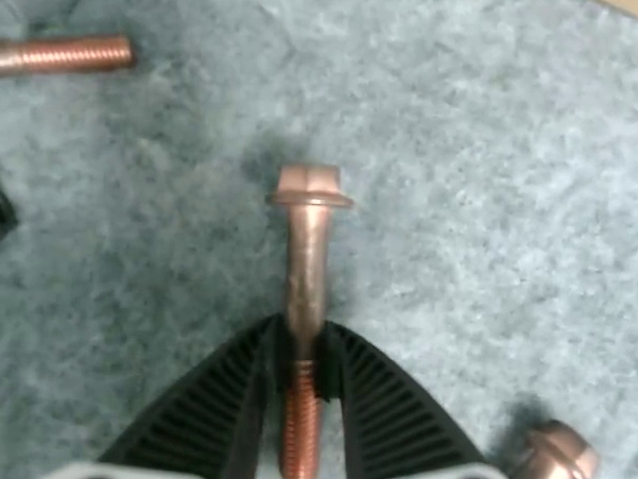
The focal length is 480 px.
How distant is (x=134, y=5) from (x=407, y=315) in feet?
0.39

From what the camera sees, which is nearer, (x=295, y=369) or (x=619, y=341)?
(x=295, y=369)

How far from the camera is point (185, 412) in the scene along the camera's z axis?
88mm

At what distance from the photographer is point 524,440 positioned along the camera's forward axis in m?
0.13

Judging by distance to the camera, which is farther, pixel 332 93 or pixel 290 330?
pixel 332 93

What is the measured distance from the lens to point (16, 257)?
4.96 inches

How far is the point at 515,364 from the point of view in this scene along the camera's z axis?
13.6cm

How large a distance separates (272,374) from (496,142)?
97 millimetres

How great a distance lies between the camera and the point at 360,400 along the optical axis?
0.10 meters

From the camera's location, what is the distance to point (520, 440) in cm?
13.3

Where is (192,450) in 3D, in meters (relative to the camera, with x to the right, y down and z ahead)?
(-0.021, 0.036, 0.082)

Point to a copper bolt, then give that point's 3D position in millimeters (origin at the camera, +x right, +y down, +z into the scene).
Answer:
(306, 252), at (-3, 3, 112)

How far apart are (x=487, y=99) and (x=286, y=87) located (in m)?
0.06

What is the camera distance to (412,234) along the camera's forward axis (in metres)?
0.14

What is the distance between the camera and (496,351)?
0.14m

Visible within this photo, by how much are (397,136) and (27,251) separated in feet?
0.35

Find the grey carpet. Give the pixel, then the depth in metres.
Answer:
(492, 198), 0.144 metres

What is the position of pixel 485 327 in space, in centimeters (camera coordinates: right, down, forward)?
(4.8, 2.5, 13.7)
